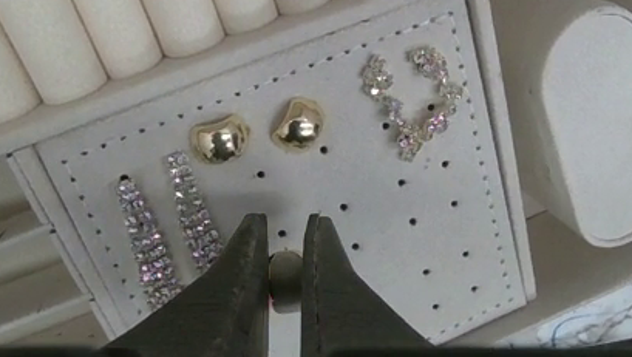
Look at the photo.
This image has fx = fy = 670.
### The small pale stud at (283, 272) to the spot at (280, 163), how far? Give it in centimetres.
Just about 5.2 cm.

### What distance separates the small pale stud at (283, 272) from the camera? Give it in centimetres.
It's about 10.7 cm away.

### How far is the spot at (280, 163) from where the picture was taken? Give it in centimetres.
15.6 cm, roughly.

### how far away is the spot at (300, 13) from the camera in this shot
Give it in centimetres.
Roughly 14.9 cm from the viewpoint.

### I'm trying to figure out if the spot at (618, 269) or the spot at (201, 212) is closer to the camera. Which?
The spot at (201, 212) sits closer.

